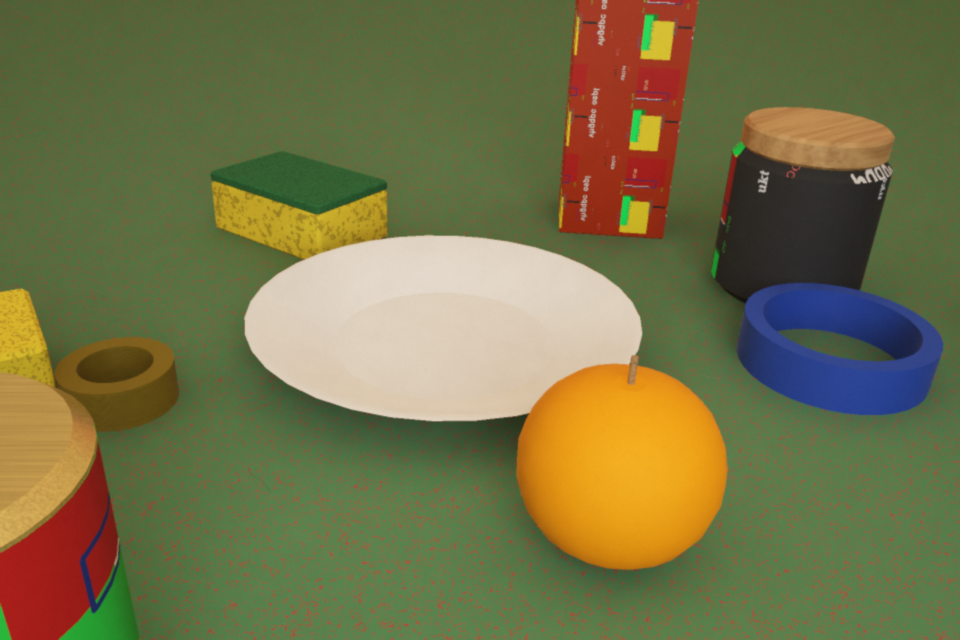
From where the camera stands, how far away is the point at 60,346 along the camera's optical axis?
42.5cm

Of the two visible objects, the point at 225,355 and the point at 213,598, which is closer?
the point at 213,598

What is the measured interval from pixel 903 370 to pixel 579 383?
0.187 metres

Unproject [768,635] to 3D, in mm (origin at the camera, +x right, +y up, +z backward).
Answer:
(95, -104, -278)

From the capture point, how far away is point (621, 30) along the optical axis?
521 millimetres

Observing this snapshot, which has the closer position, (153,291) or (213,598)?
(213,598)

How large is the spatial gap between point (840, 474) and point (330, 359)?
235 mm

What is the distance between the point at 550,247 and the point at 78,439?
411mm

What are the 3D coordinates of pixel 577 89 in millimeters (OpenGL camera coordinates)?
(62, 147, -540)

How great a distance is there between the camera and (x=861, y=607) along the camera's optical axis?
0.290 metres

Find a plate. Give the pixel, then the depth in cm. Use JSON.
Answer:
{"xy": [438, 326], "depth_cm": 45.0}

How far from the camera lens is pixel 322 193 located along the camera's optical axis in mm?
521

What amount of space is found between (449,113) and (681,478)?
657mm

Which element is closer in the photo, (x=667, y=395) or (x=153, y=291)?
(x=667, y=395)

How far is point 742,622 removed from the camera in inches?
11.13

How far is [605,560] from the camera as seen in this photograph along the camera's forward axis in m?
0.280

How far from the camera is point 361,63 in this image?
1.067 metres

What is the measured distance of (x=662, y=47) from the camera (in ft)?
1.718
